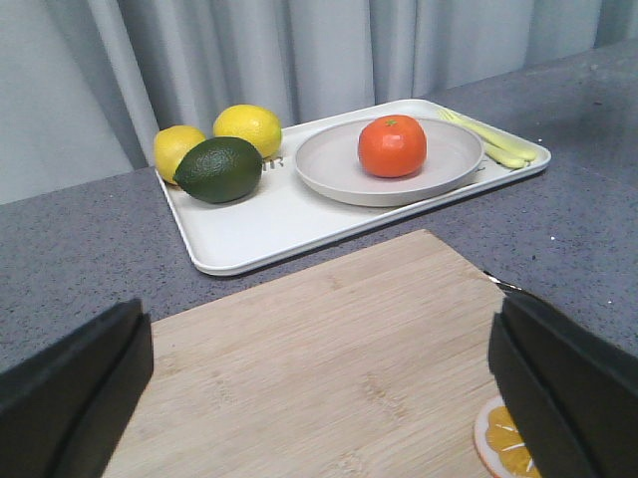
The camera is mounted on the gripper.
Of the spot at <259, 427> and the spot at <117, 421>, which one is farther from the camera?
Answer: That's the spot at <259, 427>.
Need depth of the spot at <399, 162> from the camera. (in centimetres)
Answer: Depth: 48.1 centimeters.
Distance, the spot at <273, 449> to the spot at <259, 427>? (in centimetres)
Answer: Estimated: 1.5 centimeters.
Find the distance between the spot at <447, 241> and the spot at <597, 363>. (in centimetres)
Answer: Roughly 34.9 centimeters in a straight line.
